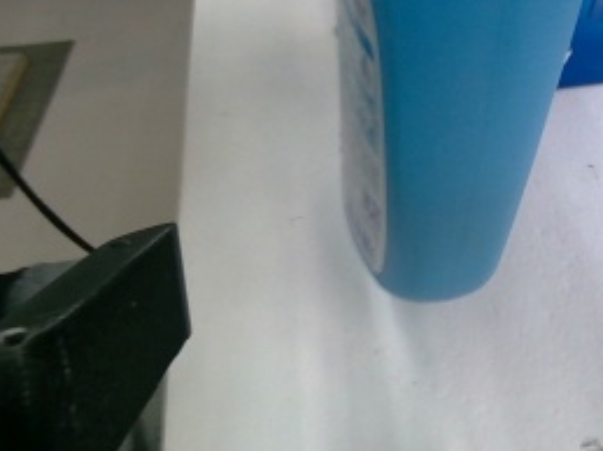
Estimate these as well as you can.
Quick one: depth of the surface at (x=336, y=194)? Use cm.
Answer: 26.9 cm
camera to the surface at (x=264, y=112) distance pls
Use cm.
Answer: 31.6 cm
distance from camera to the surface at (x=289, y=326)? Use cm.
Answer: 22.9 cm
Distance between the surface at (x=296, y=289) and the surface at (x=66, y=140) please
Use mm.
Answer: 1336 mm
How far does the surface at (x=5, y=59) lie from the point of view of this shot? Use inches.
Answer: 64.8 in
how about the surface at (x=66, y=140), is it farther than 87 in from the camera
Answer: no
